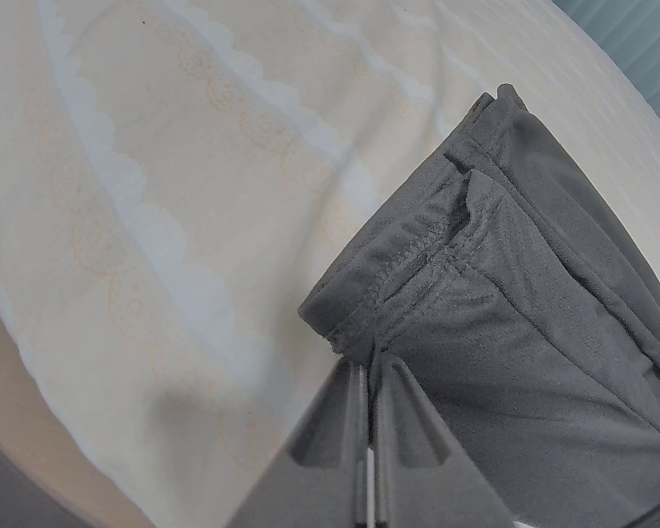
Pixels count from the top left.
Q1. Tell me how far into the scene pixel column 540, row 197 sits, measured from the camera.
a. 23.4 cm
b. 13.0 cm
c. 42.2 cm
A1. b

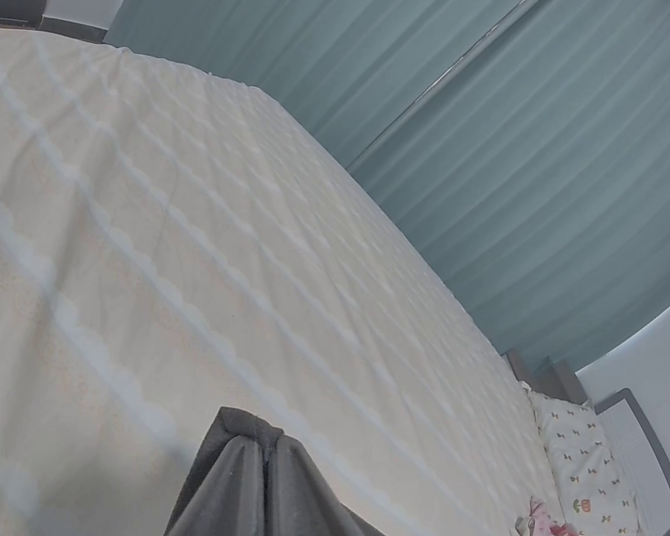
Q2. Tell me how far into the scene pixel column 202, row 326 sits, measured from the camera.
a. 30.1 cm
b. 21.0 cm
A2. b

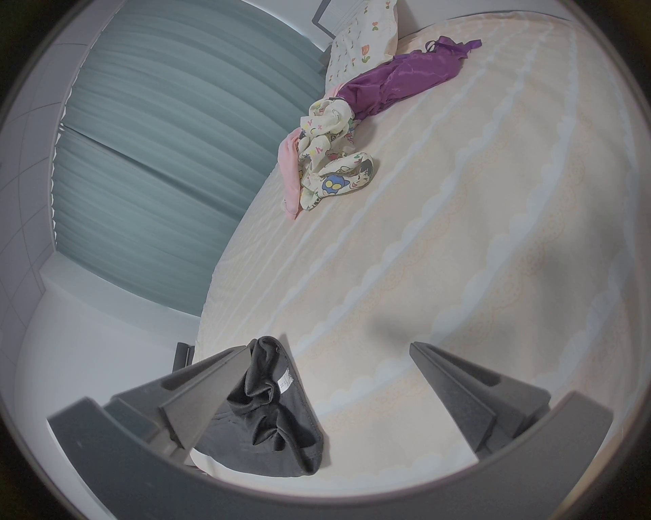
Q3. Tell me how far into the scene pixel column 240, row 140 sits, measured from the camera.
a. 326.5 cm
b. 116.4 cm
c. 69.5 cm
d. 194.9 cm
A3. b

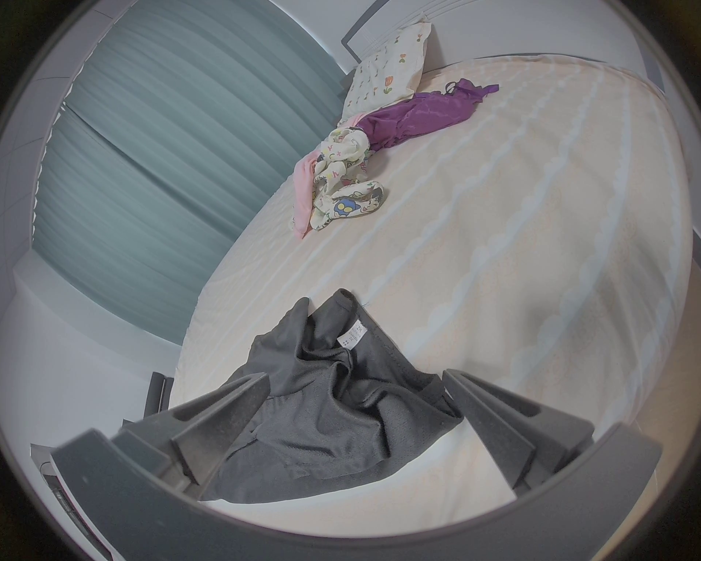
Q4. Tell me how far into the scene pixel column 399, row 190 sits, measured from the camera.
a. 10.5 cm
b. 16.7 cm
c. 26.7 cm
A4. c

